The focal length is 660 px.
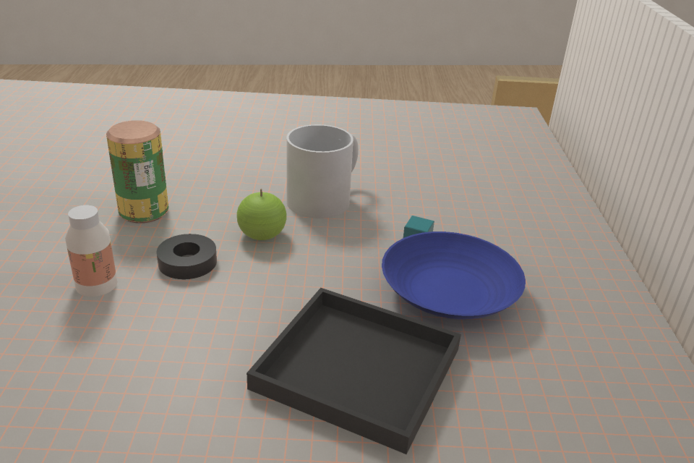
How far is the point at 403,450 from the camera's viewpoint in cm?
58.1

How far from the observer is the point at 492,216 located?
94.1cm

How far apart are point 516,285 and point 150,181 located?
474 millimetres

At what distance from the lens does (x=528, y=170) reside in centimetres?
107.2

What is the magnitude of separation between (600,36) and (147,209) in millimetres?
776

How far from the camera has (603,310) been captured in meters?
0.770

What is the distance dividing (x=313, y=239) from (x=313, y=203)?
0.059 metres

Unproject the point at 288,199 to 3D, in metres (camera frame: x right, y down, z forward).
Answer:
(-0.083, -0.045, 0.929)

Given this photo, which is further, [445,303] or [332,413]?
[445,303]

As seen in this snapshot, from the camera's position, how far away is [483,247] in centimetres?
82.2

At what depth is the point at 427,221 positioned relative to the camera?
0.859m

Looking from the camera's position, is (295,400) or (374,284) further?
(374,284)

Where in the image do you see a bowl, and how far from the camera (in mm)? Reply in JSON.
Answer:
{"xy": [453, 275], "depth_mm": 808}

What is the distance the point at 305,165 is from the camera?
87.3cm

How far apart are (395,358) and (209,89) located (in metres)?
2.855

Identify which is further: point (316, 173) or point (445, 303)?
point (316, 173)

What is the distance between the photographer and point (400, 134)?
1.166 meters

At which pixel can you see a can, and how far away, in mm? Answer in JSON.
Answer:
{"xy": [138, 171], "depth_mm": 835}

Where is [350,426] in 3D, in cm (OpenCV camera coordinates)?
(0.4, 17.6, 59.7)
